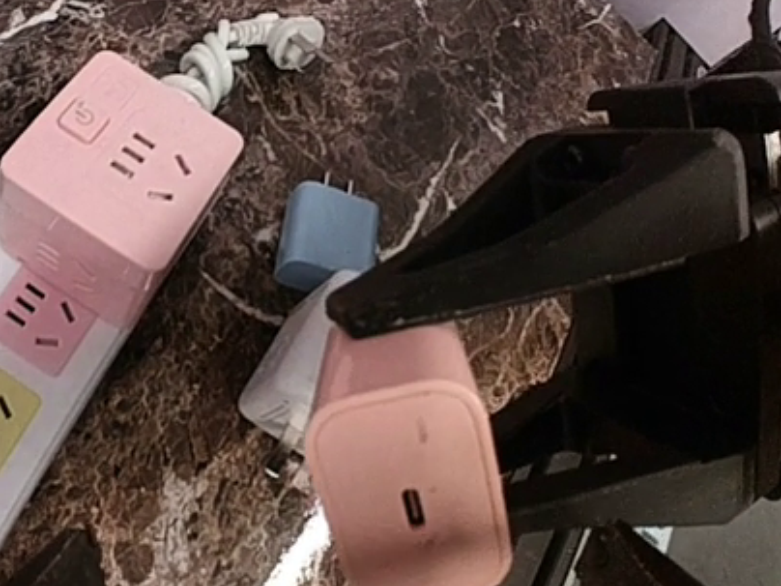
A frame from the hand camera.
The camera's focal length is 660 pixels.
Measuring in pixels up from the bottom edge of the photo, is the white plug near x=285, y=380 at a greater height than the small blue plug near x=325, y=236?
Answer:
No
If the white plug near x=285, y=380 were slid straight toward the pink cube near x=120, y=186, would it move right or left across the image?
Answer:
Left
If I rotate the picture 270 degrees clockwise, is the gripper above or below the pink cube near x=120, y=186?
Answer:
Above
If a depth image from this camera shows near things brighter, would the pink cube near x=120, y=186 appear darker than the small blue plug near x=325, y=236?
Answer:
No
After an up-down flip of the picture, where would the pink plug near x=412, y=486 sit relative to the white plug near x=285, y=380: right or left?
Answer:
Right
